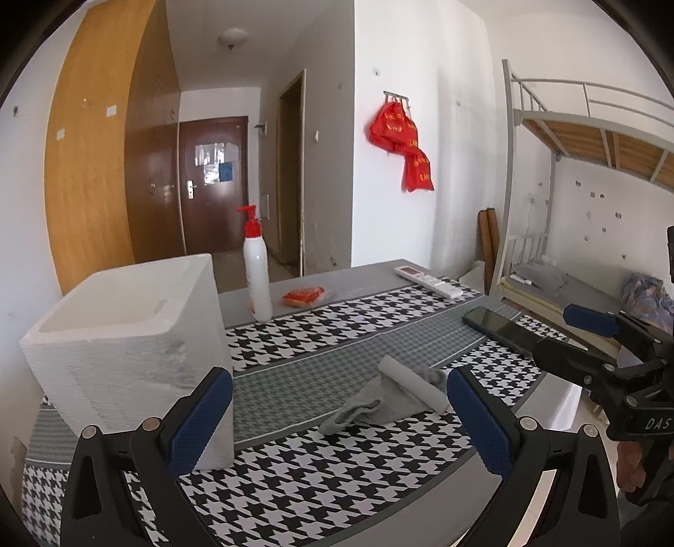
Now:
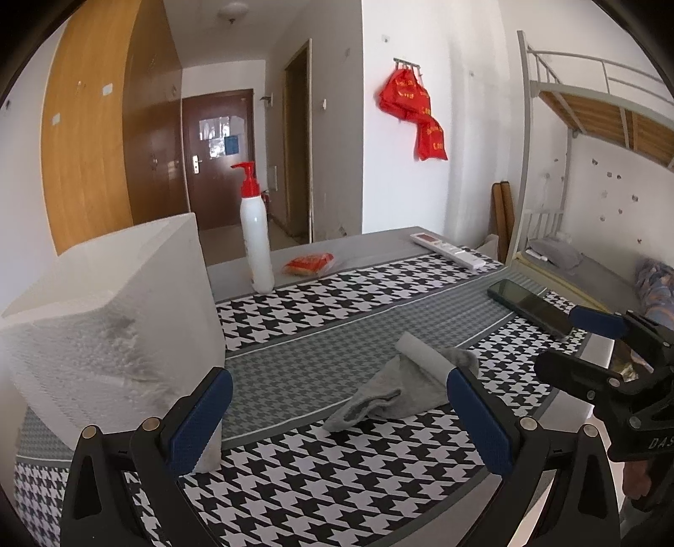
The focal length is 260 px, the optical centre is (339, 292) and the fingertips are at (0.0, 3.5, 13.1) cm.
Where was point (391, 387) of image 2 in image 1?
[373, 398]
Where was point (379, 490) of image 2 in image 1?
[364, 480]
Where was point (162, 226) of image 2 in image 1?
[186, 265]
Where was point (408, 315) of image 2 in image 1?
[389, 341]
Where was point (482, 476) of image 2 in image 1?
[452, 470]
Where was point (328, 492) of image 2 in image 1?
[323, 481]
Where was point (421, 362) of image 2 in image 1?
[399, 380]
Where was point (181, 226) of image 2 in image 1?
[203, 267]
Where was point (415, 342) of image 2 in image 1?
[395, 363]
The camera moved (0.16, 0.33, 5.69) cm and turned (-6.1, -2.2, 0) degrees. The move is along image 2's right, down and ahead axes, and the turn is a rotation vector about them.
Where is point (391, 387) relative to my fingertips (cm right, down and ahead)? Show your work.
Match in image 1: (373, 398)
Lens distortion: too large to triangulate
Depth by eye ≈ 22.0 cm
Right of the camera ≈ 4.7 cm
Down from the camera ≈ 8.5 cm
From the fingertips = (right, down, depth) - fingertips = (4.7, 8.5, 22.0) - (0.0, 3.5, 13.1) = (4.7, 5.0, 8.9) cm
If I closed now, would that point be between the fingertips? no
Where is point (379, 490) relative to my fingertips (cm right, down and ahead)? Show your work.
Match in image 1: (364, 480)
Lens distortion: large, but it mostly cancels out here
With the camera's turn undone = (364, 480) rotated by (6.1, 2.2, 0) degrees = (372, 441)
Shift in y = 441 - 490 = -49 px
Pixels from centre = 441 - 292 = 149 px
Depth = (focal length * move down - pixels from centre * move ahead) / shift = (260 * 0.33 - 149 * 5.69) / (-49) = (85.8 - 847.81) / (-49) = -762.01 / (-49) = 15.6 cm
Right of the camera ≈ 3.1 cm
Down from the camera ≈ 15.3 cm
From the fingertips = (right, down, depth) - fingertips = (3.1, 15.3, 15.6) - (0.0, 3.5, 13.1) = (3.1, 11.8, 2.5) cm
If I closed now, would that point be between the fingertips? no
